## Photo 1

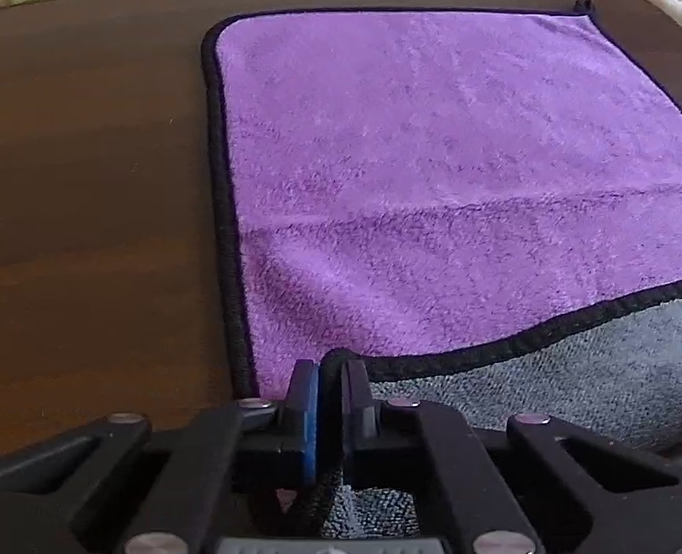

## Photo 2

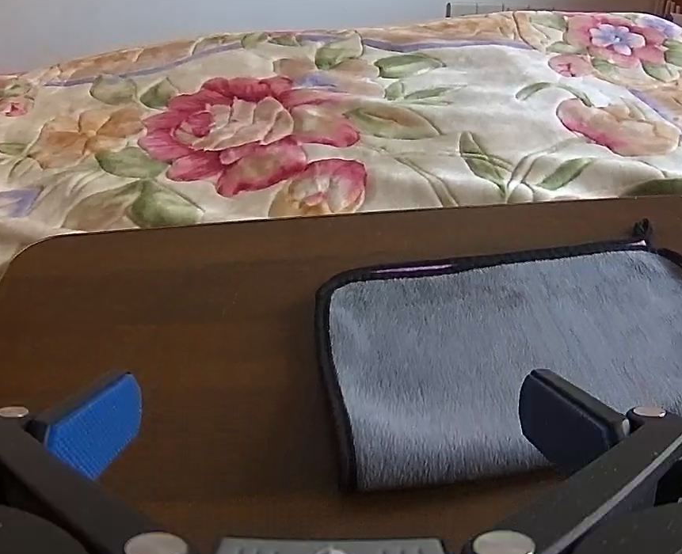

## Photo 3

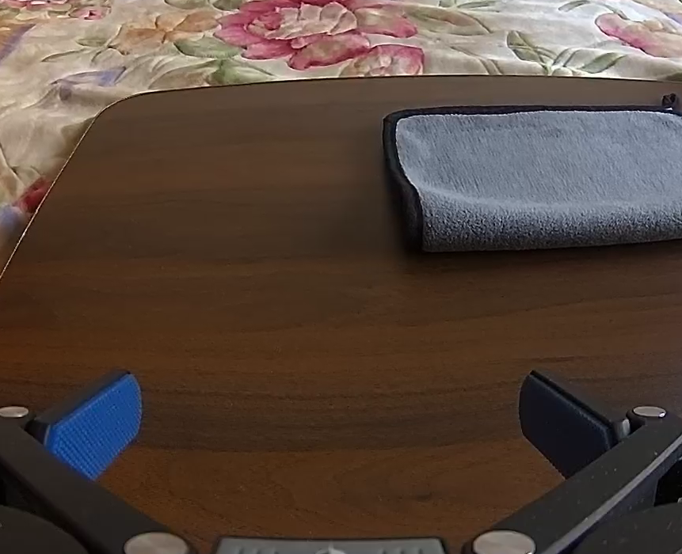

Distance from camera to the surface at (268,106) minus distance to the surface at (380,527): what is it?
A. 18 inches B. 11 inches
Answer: B.
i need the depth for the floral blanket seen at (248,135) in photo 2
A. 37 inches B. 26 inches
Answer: B.
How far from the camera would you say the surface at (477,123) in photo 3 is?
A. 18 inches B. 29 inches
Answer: A.
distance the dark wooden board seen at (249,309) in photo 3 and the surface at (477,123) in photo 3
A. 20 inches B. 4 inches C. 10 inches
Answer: C.
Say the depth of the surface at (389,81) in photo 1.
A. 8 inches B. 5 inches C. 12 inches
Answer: C.
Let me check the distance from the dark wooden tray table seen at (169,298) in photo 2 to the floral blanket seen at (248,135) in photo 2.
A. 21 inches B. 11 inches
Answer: B.
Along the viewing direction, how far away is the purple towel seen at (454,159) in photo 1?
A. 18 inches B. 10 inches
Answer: B.
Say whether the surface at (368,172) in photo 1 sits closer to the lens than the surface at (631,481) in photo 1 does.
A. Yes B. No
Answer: B.
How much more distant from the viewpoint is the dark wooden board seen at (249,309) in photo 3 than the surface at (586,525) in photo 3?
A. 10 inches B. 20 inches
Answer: A.
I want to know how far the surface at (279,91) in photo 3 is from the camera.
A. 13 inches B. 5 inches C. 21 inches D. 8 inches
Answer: C.
